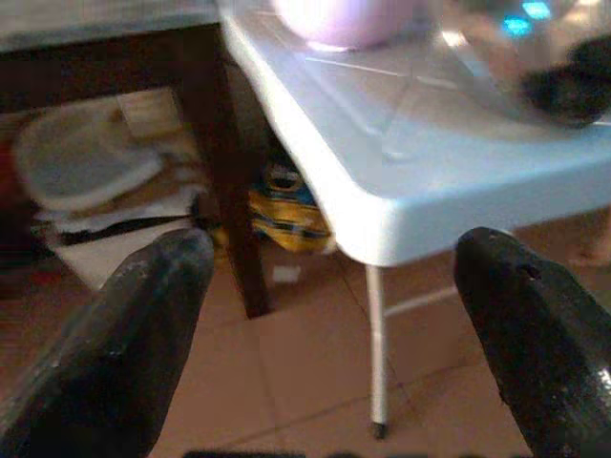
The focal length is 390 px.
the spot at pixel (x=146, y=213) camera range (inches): 34.3
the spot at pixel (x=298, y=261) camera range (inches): 41.1
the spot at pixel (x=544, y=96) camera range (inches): 7.5
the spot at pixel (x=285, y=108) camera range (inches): 11.0
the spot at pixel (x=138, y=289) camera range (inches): 2.7
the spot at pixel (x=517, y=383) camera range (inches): 2.8
